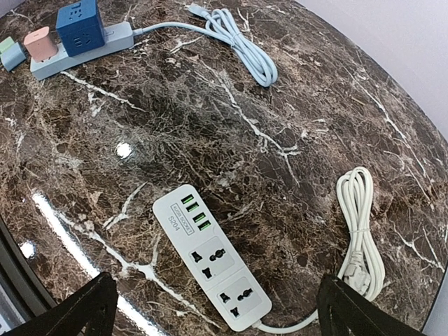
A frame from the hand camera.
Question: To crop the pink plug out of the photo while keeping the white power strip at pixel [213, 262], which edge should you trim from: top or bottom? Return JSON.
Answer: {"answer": "top"}

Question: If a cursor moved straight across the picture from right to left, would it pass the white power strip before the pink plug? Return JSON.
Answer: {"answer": "yes"}

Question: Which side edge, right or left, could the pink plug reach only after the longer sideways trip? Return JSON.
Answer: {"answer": "right"}

